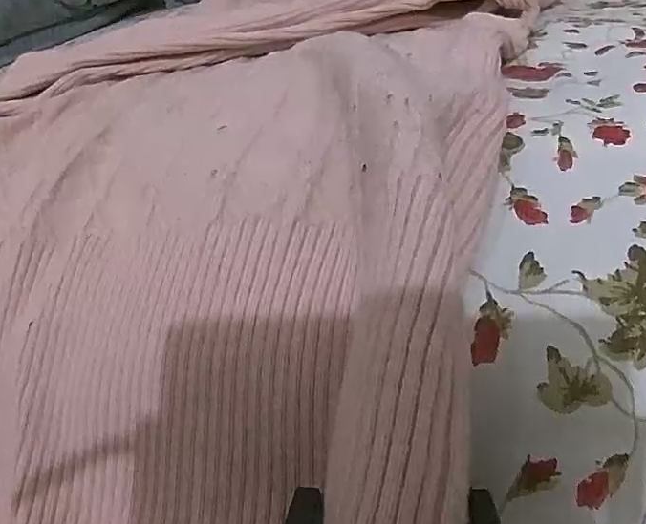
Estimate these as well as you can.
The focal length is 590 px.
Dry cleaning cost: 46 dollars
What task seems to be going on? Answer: The gripper seems to be handling or folding a garment on a bed or other cloth-covered surface.
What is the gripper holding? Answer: Nothing visible between its jaws
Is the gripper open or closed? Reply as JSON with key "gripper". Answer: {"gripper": "open"}
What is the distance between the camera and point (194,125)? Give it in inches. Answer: 8.1 in.
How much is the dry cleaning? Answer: 46 dollars
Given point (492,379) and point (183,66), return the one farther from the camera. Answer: Point (183,66).
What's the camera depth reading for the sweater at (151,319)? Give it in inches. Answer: 5.9 in.
